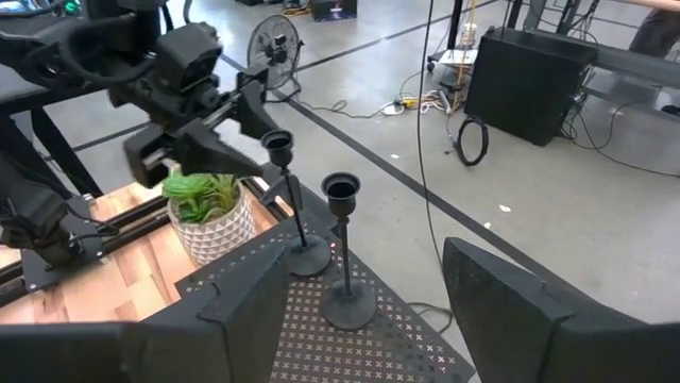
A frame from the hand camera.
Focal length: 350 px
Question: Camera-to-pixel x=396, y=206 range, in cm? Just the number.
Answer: 195

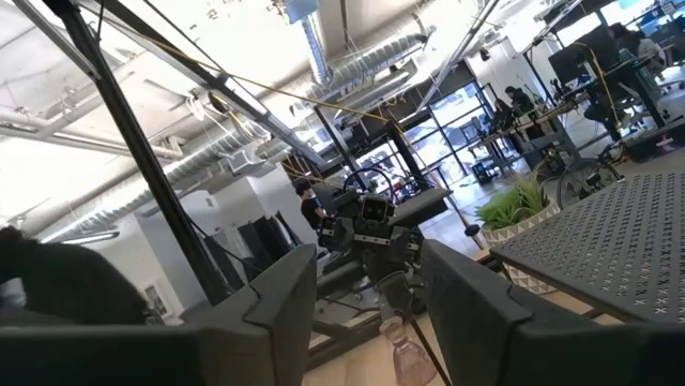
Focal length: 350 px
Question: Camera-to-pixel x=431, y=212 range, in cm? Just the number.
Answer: 130

